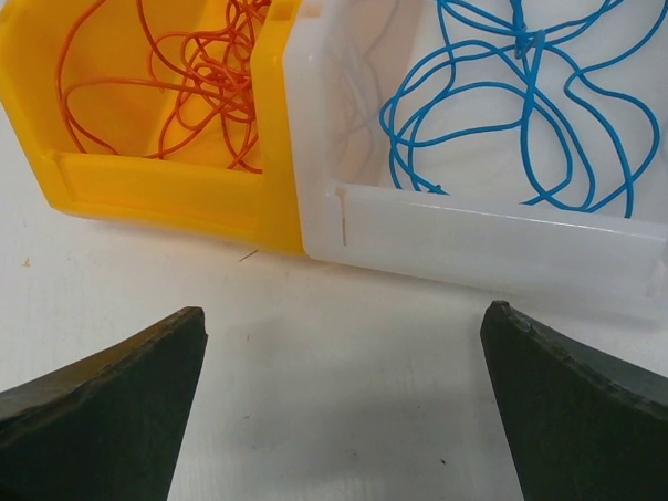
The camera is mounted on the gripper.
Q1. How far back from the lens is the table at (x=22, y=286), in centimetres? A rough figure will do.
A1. 24

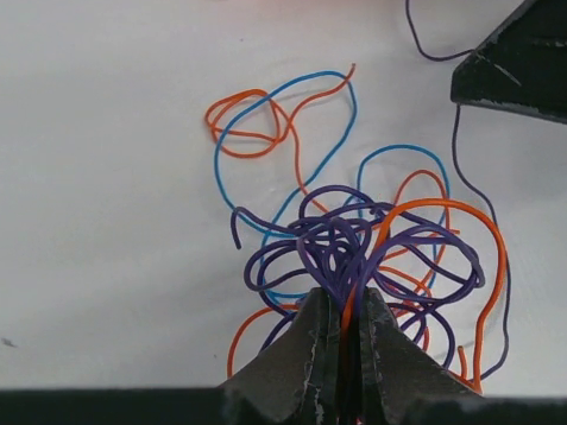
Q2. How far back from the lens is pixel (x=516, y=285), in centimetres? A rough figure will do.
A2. 25

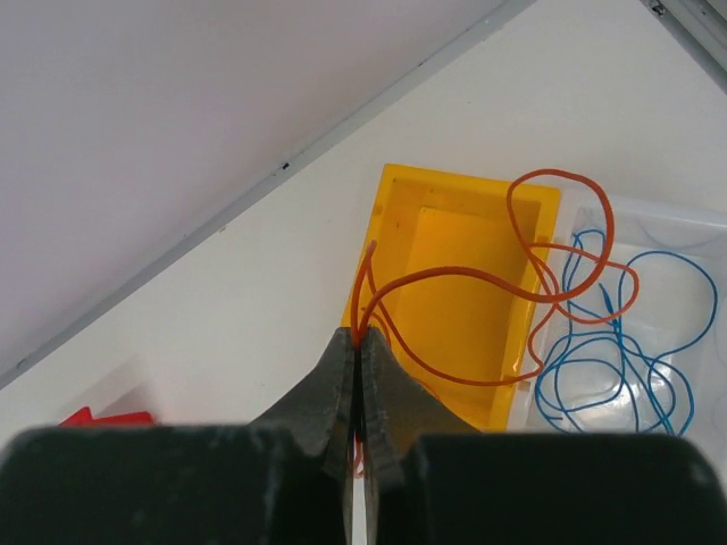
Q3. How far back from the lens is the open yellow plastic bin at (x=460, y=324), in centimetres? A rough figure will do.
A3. 39

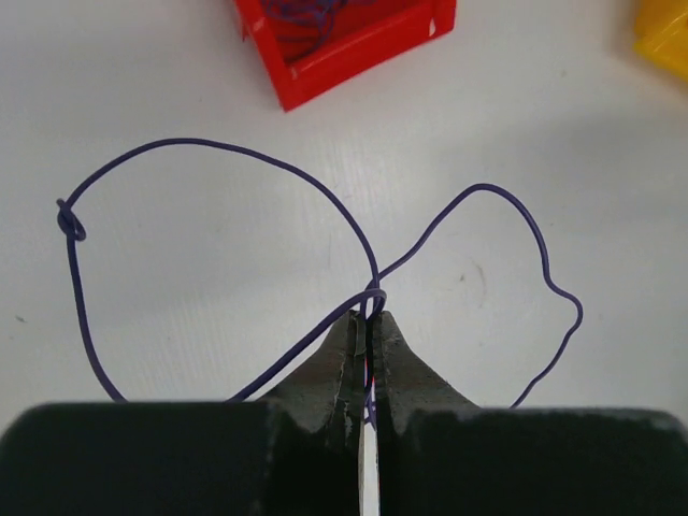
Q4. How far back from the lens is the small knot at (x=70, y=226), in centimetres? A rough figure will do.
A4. 30

